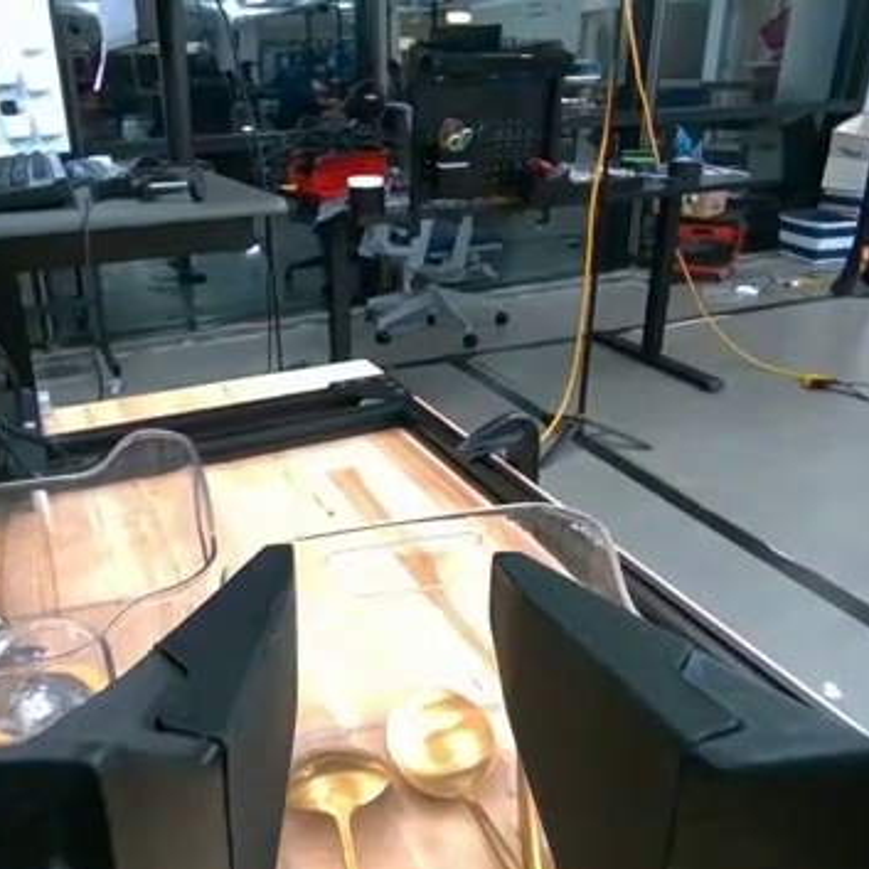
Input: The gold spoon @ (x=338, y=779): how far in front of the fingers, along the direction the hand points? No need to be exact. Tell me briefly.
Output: To be level with the gold spoon @ (x=338, y=779), the gripper must still advance 18 centimeters.
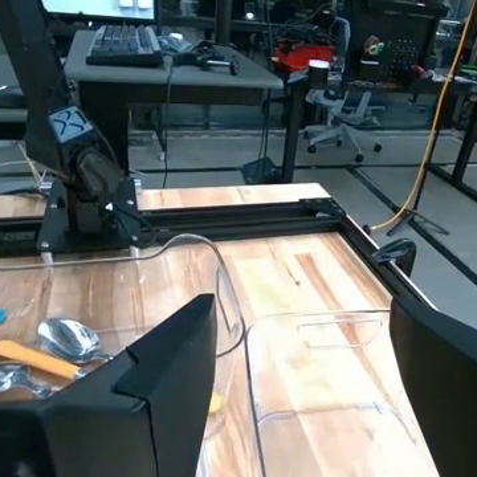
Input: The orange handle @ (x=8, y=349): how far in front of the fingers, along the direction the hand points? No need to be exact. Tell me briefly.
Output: To be level with the orange handle @ (x=8, y=349), the gripper must still advance 24 centimeters.
